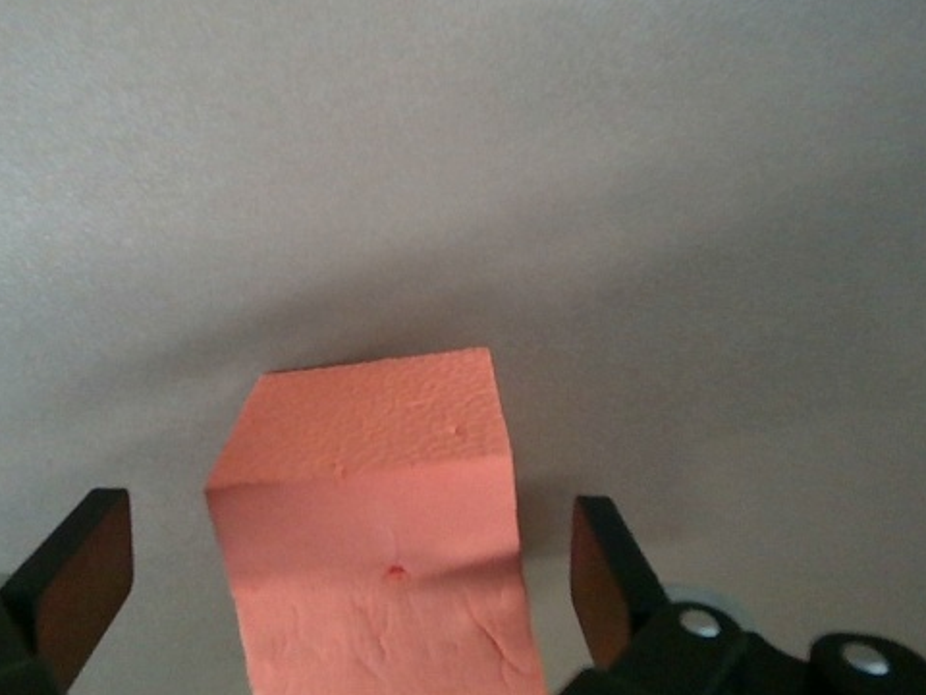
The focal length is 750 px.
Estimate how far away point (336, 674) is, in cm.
14.0
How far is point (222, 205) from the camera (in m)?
0.183
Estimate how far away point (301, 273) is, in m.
0.185
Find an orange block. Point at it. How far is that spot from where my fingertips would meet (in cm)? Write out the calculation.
Where the fingertips would meet: at (352, 538), depth: about 16.4 cm
Orange block: at (361, 487), depth: about 13.3 cm
Ahead = object depth - fingertip depth = 13.3 - 16.4 = -3.1 cm
Right of the fingertips: about 0.4 cm
Down from the fingertips: about -2.1 cm
Distance = sqrt(ahead^2 + right^2 + down^2) = sqrt((-3.1)^2 + 0.4^2 + (-2.1)^2) = 3.8 cm
